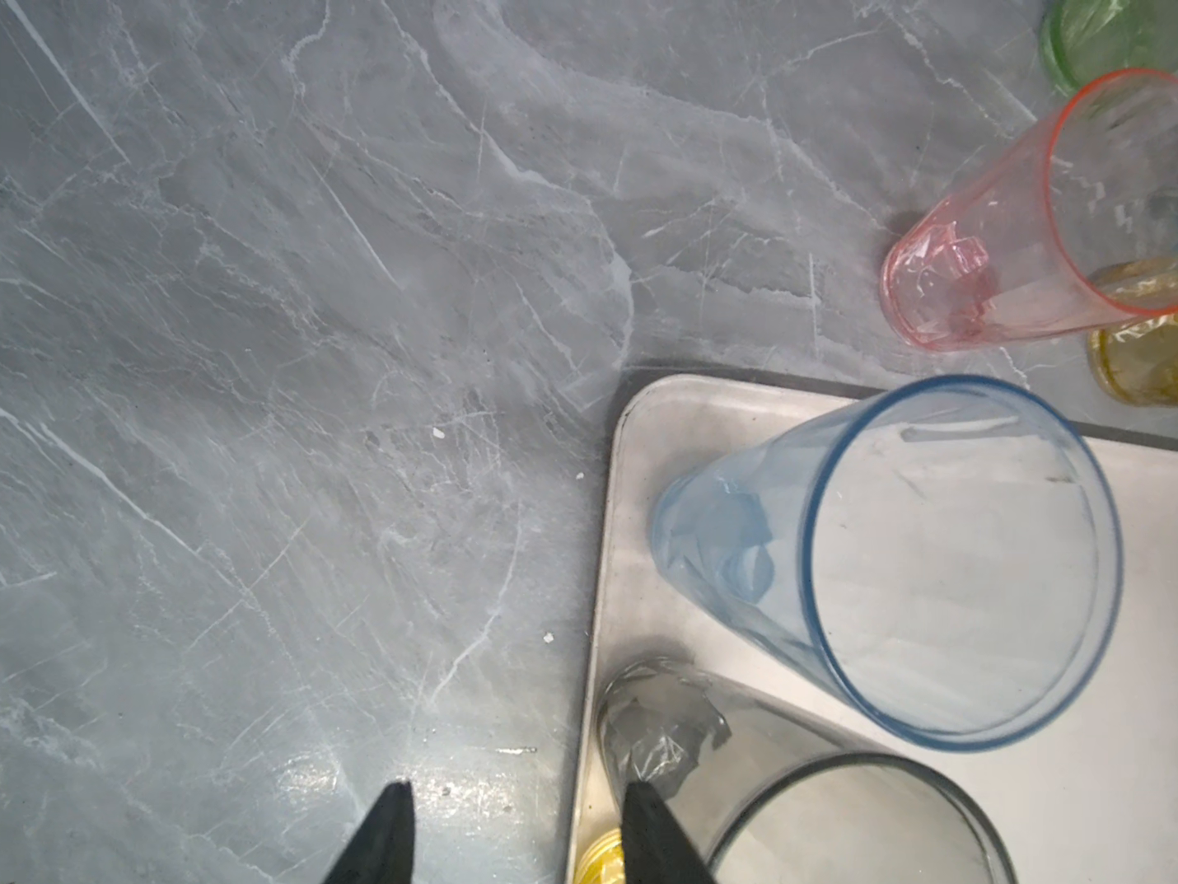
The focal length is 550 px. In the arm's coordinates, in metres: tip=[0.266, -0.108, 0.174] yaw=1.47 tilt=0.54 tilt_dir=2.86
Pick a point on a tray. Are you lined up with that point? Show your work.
Tray: pixel (1139, 801)
Spot straight below the gripper: (477, 640)
Gap right in the picture: about 0.351 m
Gap up in the picture: about -0.084 m
Picture right, in the arm's axes = (cos(yaw), sin(yaw)) = (cos(1.47), sin(1.47)) = (0.101, 0.995)
Picture up, in the arm's axes = (-sin(yaw), cos(yaw)) = (-0.995, 0.101)
Move = gap right * picture right + gap up * picture up = 0.351 * (0.101, 0.995) + (-0.084) * (-0.995, 0.101) = (0.119, 0.341) m
Target = tip + move = (0.266, -0.108) + (0.119, 0.341) = (0.385, 0.233) m
Length of the move = sqrt(0.119^2 + 0.341^2) = 0.361 m
Lined up (within 0.02 m)? 0.361 >= 0.02, so no
